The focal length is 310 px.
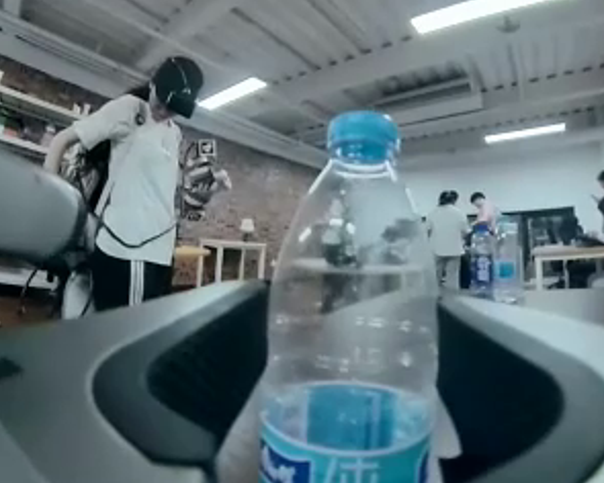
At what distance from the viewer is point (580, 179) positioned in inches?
145.23

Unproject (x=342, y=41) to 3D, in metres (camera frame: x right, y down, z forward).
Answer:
(0.408, -2.194, 2.926)

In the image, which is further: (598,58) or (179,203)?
(598,58)

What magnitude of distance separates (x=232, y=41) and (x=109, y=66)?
1.642 meters

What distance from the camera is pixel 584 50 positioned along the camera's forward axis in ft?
7.487

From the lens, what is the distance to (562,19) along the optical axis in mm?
1683

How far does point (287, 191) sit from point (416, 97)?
2870mm

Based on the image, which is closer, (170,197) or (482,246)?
(482,246)

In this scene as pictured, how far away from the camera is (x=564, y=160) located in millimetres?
3822

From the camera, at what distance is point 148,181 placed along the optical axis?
1.041 metres

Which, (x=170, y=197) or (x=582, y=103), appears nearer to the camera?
(x=170, y=197)

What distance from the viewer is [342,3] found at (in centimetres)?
227.8

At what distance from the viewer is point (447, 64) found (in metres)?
3.068

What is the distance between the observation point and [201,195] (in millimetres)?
1285

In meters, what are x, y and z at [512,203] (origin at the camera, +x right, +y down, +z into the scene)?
(3.499, -0.441, 4.482)

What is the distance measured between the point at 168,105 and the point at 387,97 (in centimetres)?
390.3

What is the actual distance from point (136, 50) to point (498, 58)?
4.720m

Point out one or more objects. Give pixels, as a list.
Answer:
- bottle [353,434]
